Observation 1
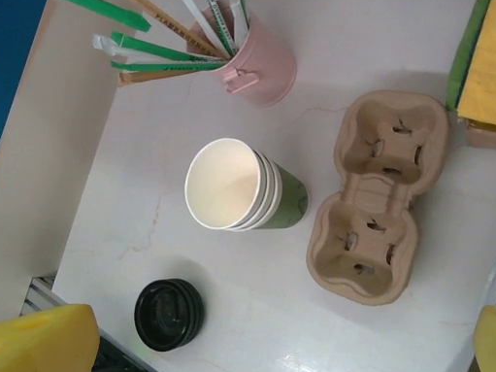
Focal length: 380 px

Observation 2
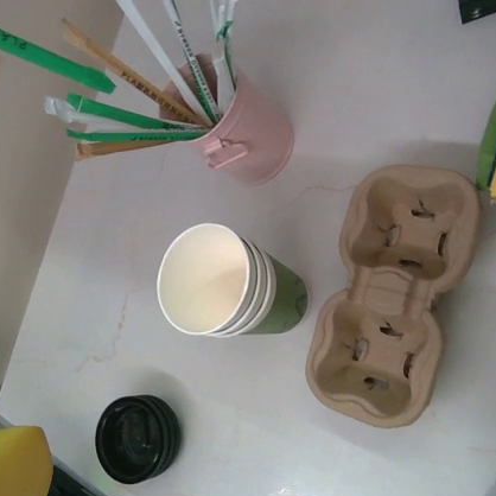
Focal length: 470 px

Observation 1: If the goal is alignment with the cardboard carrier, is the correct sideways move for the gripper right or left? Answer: right
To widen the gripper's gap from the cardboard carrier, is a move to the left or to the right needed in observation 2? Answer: left
